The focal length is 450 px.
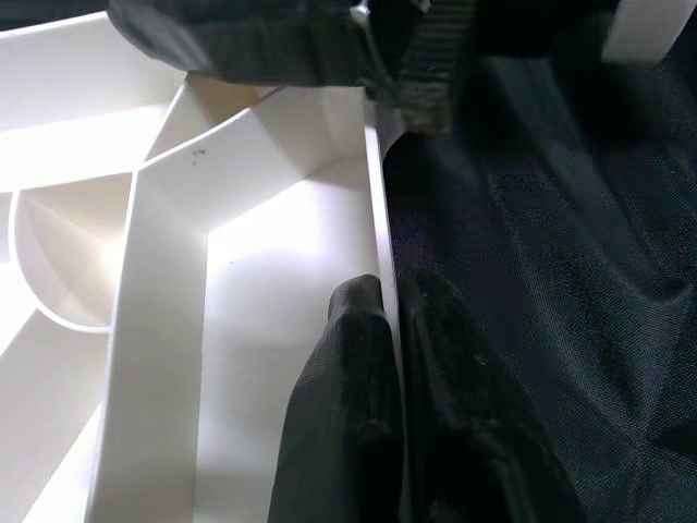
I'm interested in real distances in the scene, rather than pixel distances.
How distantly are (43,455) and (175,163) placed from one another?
0.10 meters

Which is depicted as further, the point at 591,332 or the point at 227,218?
the point at 227,218

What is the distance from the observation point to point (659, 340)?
117 millimetres

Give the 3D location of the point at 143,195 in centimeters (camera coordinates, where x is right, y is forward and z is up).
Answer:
(-6.1, 12.8, 1.9)

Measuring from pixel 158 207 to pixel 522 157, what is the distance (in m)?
0.12

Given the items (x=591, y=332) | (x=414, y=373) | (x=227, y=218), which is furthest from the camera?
(x=227, y=218)

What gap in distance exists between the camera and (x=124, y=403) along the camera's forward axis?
4.18 inches

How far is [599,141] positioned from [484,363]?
0.361 ft

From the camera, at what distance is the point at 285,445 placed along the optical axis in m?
0.06

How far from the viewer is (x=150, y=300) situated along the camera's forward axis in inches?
4.88

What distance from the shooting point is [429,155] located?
0.481 feet

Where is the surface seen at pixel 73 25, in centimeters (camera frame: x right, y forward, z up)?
(-9.3, 14.6, 7.8)

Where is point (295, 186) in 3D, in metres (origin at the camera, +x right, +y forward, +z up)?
(-0.020, 0.157, 0.026)

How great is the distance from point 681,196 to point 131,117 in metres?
0.20

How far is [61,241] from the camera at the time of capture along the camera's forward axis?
0.475 ft

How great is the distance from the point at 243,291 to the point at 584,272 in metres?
0.10

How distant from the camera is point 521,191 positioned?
0.458 feet

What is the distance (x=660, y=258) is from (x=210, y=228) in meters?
0.14

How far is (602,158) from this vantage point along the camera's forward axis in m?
0.14

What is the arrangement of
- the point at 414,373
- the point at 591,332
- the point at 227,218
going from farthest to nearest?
the point at 227,218, the point at 591,332, the point at 414,373

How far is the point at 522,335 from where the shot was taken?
0.12 metres

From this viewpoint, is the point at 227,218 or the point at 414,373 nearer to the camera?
the point at 414,373

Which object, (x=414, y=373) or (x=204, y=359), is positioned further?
(x=204, y=359)
